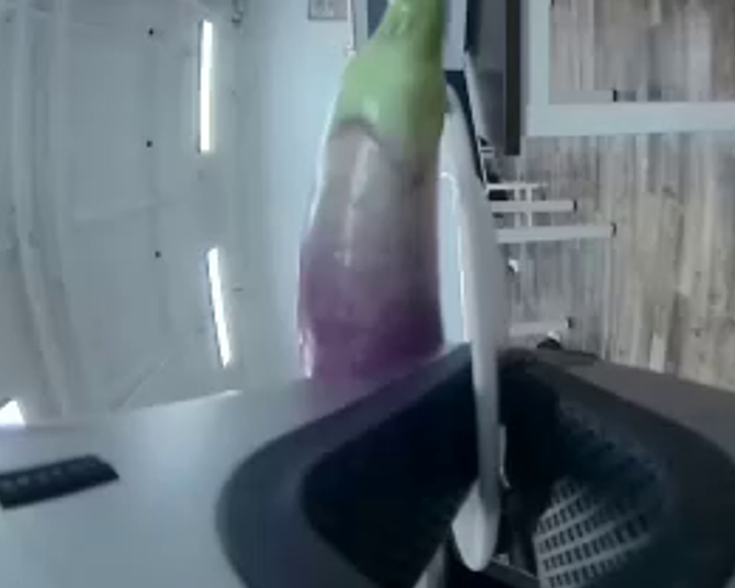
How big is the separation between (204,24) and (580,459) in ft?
14.193

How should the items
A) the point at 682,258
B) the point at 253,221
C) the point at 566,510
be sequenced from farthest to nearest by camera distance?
1. the point at 253,221
2. the point at 682,258
3. the point at 566,510

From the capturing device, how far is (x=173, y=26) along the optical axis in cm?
376.4

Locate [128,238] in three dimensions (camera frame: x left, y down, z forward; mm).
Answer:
(2150, -368, 3875)

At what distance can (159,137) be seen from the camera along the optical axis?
403.5cm

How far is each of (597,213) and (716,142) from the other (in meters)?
0.940

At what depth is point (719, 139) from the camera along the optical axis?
0.895m

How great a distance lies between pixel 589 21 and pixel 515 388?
2143 millimetres

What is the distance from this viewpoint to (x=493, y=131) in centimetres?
62.3

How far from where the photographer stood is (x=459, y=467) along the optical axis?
11.1 cm

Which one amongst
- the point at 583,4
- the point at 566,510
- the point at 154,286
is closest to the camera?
the point at 566,510

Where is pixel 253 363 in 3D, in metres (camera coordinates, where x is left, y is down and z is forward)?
(1.421, 0.883, 5.769)

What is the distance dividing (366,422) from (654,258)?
170.0 centimetres

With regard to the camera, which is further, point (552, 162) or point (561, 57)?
point (552, 162)

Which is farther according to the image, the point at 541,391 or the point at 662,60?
the point at 662,60

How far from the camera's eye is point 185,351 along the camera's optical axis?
4.868 m

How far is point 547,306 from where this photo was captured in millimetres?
2900

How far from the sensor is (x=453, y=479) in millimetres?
110

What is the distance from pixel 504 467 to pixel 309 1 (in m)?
5.235

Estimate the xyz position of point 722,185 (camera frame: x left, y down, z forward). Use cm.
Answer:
(-100.8, -24.2, 93.4)

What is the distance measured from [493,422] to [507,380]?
0.44 inches

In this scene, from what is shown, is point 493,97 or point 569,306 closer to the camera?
point 493,97

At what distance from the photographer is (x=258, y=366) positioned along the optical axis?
577.8cm
